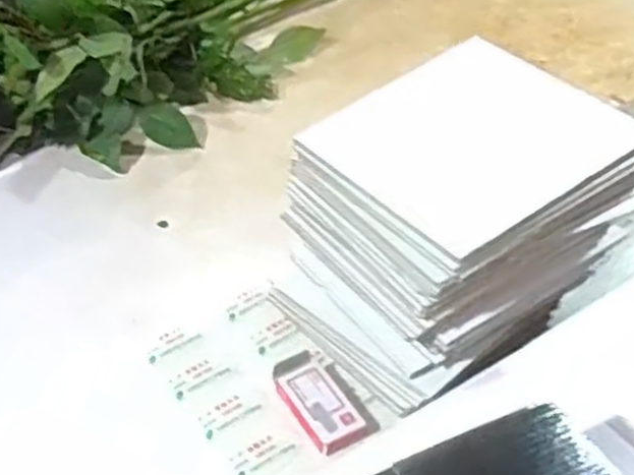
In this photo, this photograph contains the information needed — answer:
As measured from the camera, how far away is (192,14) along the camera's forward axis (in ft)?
3.143

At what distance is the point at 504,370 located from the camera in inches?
24.45

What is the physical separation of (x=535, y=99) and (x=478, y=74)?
4.4cm

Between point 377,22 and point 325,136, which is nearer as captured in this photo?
point 325,136

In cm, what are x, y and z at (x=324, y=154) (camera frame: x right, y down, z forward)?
(0.2, -5.8, 59.6)

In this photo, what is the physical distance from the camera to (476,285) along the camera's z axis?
0.566 metres

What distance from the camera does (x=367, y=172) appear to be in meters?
0.596

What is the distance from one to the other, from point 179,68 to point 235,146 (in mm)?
131

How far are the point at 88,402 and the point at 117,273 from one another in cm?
15.0

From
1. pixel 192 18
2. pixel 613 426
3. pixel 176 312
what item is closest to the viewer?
pixel 613 426

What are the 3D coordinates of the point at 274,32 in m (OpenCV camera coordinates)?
(-0.057, -0.241, 1.000)

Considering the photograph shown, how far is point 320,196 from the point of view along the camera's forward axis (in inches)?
24.07

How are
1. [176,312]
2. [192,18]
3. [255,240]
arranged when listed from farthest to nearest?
1. [192,18]
2. [255,240]
3. [176,312]

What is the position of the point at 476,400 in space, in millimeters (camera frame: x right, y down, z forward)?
(113, 119, 602)

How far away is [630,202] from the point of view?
2.014 feet

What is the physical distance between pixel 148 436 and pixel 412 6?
0.666 metres

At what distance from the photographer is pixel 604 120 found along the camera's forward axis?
61.5cm

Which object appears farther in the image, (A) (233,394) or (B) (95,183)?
(B) (95,183)

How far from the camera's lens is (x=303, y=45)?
3.272 ft

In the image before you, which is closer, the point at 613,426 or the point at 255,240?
the point at 613,426

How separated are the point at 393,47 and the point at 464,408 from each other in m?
0.527

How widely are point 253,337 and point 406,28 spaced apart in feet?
1.645

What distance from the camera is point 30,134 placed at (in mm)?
838
